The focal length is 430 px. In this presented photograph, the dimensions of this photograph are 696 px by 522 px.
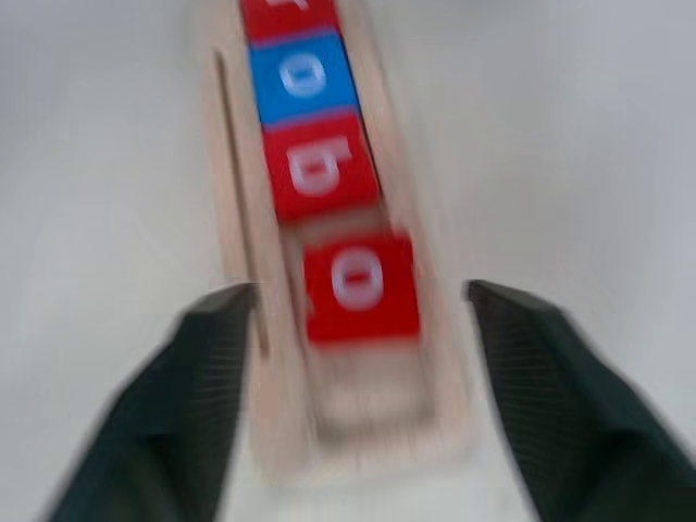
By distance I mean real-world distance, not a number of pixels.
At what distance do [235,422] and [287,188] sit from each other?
0.074m

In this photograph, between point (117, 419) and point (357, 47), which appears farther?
point (357, 47)

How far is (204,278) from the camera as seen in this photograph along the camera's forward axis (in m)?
0.148

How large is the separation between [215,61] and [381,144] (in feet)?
0.228

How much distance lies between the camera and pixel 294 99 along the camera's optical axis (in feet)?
0.473

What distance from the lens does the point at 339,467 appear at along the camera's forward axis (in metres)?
0.129

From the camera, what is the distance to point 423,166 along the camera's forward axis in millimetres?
146

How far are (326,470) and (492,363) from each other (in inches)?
2.53

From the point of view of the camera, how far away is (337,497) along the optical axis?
0.126 m

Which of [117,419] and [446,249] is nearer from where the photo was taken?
[117,419]

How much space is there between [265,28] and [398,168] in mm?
70

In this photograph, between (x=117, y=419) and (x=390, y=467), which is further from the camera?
(x=390, y=467)

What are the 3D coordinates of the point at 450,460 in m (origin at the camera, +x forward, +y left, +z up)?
(0.126, -0.032, -0.059)

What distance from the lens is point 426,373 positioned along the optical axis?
0.131 meters

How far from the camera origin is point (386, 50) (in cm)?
15.9

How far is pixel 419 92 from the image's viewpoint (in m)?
0.155

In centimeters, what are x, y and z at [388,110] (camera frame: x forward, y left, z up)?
(14.7, -1.6, 5.2)

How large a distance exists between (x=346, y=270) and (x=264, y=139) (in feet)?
0.175

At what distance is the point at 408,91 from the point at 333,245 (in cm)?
6.9

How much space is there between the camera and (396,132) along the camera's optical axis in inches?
5.74

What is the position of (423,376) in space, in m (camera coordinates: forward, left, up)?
(0.131, -0.025, -0.035)
